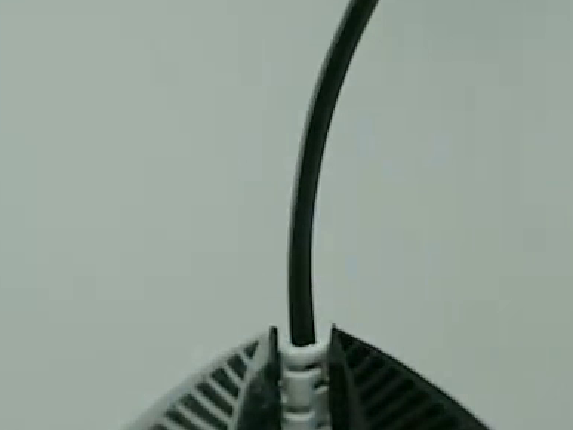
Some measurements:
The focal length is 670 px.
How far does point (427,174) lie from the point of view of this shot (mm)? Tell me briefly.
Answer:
Point (427,174) appears at a camera distance of 564 millimeters.
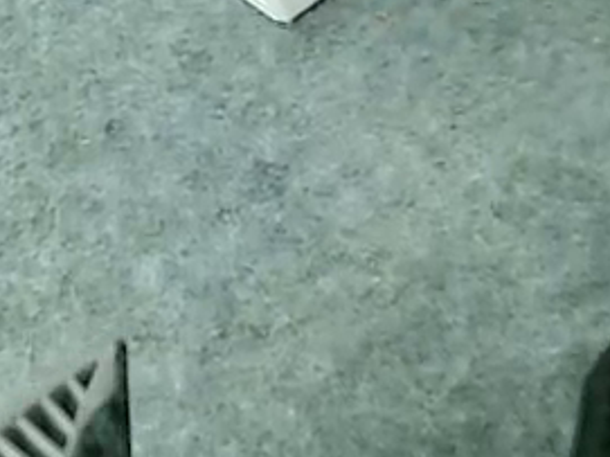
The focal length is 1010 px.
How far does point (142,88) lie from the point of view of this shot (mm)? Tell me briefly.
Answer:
Point (142,88) appears at a camera distance of 279 millimeters.
